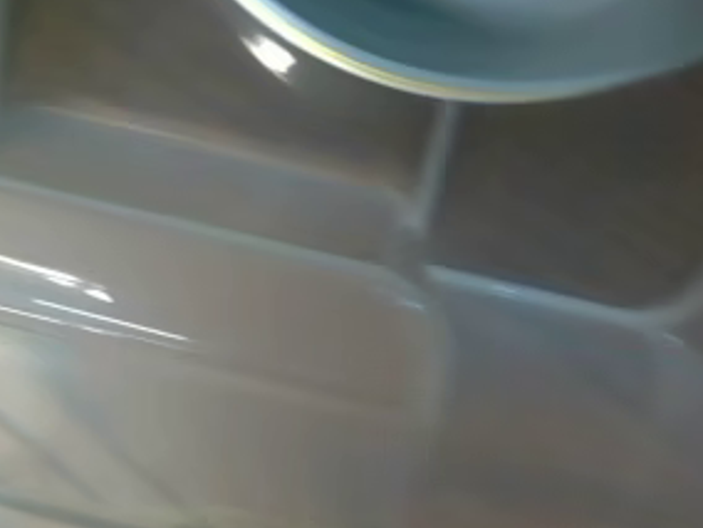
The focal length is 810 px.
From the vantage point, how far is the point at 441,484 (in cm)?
20.5

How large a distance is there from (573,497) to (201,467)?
0.092m

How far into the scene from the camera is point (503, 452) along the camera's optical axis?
0.671ft

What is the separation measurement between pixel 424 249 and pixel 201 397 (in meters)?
0.065

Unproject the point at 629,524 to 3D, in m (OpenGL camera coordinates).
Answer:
(0.067, -0.065, -0.210)

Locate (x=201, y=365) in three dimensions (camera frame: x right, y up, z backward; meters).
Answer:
(-0.037, -0.025, -0.194)

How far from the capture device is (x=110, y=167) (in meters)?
0.185

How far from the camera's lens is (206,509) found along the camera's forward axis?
0.200 m

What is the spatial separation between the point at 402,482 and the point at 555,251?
0.218 ft

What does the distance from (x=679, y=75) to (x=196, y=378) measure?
12.8cm

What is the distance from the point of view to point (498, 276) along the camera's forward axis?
19.7 cm

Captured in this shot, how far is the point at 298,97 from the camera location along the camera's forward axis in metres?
0.188

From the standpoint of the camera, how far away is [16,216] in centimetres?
18.4

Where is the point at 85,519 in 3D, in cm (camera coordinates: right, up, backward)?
(-6.9, -6.6, -19.7)

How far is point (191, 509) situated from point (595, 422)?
101 mm

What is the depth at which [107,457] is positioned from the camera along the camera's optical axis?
0.195 meters

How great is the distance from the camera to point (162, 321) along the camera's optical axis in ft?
0.628

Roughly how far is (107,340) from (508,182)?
10.2cm
